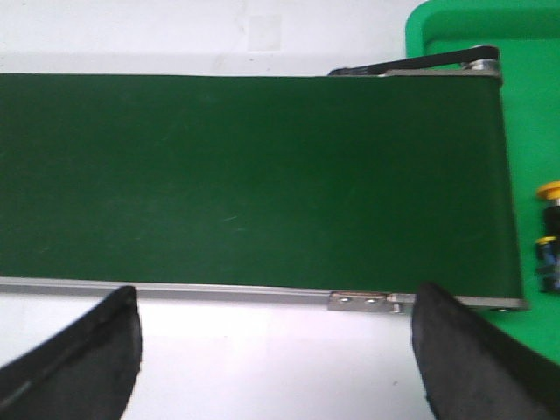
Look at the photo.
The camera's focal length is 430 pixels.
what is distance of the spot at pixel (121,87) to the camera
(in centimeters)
~31.0 centimeters
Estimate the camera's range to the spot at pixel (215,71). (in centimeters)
~39.6 centimeters
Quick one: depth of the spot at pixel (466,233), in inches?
~10.3 inches
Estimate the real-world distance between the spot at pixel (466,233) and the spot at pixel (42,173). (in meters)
~0.275 meters
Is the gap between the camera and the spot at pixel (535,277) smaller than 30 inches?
yep
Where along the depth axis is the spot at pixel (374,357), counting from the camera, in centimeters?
~30.6 centimeters
